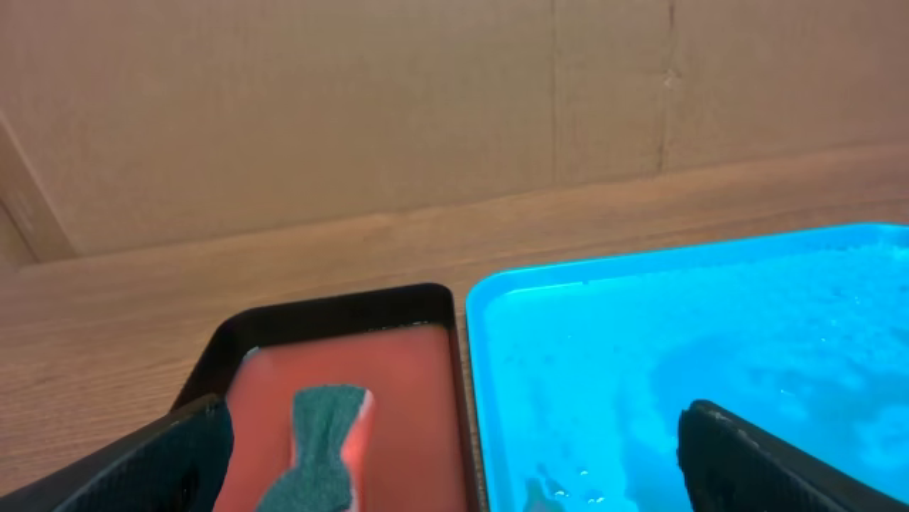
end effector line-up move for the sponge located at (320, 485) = left: 0.072 metres / down: 0.144 metres
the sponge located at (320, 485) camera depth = 0.243 metres
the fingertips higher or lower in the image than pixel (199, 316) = lower
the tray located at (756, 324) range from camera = 0.343 metres
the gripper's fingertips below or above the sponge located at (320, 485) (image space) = above
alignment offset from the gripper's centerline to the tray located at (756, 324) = right: 0.225 metres / down: 0.124 metres
